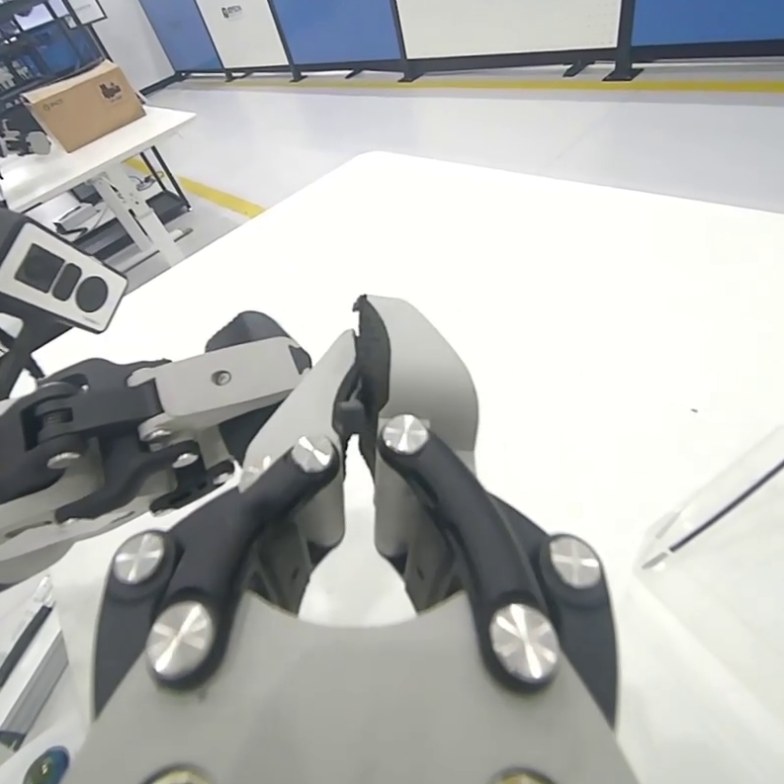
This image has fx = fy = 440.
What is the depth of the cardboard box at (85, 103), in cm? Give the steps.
Actual size ~ 30.2 cm
Endpoints: (41, 125), (129, 83)
Size in pixels = sqrt((129 - 41)**2 + (125 - 83)**2) = 98 px
Depth = focal length * actual size / size in pixels = 440 * 30.2 / 98 = 135.6 cm
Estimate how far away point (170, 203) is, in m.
2.38
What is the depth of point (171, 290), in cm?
53.9
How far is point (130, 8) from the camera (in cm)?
396.0
